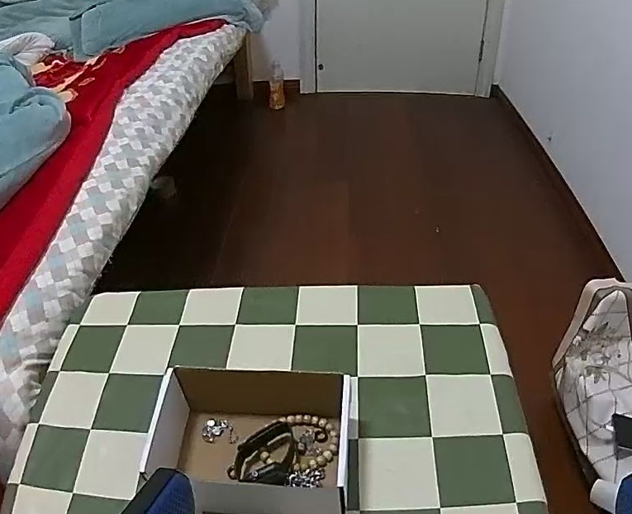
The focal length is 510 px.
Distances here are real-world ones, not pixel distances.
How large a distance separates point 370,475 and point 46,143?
2.927 feet

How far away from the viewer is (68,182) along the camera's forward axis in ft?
2.851

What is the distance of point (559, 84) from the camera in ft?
5.184

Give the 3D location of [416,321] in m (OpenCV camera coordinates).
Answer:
(0.121, 0.078, 0.603)

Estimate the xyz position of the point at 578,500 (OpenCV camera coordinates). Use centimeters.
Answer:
(49.0, 45.7, 79.1)

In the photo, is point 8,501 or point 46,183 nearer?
point 8,501

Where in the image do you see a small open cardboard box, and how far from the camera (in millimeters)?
(259,501), 398 millimeters

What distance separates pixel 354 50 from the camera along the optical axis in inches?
89.50

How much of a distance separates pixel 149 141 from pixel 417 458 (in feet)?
2.988

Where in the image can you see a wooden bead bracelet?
[329,431]

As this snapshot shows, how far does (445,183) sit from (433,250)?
0.394 metres

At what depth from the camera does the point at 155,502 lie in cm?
9.2

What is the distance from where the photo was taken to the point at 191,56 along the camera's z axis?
1480 mm

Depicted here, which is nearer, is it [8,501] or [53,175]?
[8,501]

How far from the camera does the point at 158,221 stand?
5.246 ft

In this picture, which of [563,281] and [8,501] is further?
[563,281]

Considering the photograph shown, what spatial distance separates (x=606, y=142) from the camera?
1.268 meters

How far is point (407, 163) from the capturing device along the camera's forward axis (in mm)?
1826

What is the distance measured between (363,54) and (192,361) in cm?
205.1
